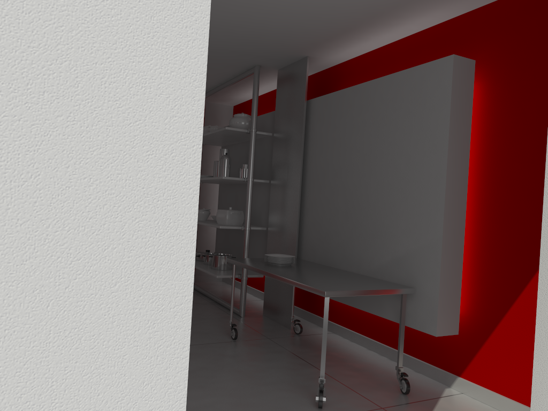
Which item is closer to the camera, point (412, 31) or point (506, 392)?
point (506, 392)

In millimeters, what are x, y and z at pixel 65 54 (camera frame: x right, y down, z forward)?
(-309, -223, 701)

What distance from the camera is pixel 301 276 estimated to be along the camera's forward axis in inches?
132

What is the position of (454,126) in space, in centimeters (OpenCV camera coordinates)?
(115, -51, 304)

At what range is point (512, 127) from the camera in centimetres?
295

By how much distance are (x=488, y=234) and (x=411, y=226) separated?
0.49 meters

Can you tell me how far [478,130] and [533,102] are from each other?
0.40 metres

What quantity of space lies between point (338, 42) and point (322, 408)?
2.90 m

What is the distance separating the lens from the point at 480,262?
3107 millimetres

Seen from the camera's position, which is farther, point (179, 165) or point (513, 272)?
point (513, 272)

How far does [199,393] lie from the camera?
2.89m

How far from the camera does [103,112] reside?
73cm

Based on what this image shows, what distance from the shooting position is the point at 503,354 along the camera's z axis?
2925 millimetres

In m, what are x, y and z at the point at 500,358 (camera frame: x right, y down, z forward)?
(1.41, 0.95, 2.94)

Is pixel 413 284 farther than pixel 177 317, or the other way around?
pixel 413 284

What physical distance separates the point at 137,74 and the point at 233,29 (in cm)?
341

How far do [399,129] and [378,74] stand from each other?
0.92 m

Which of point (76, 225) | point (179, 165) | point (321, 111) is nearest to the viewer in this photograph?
point (76, 225)

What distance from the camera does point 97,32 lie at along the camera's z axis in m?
0.72

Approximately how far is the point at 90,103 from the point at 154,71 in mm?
114

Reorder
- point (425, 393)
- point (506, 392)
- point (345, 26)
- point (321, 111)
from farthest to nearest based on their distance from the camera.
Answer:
point (321, 111) > point (345, 26) > point (425, 393) > point (506, 392)

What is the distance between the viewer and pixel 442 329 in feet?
9.98

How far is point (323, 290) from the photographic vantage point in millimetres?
2825
